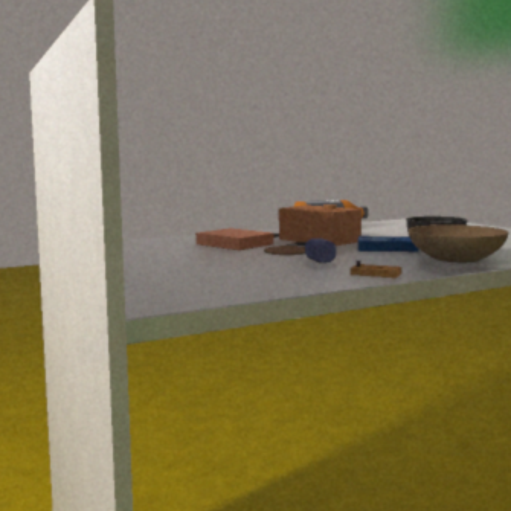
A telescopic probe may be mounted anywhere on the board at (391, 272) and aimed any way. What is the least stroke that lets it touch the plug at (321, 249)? About 8 cm
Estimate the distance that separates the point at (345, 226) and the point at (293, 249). About 14 cm
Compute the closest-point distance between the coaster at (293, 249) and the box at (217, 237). About 3 cm
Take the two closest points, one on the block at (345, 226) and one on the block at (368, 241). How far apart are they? About 3 cm
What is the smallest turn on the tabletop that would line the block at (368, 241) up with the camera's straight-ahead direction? About 78°
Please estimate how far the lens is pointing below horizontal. About 10°
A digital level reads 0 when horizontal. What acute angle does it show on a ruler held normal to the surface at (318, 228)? About 0°
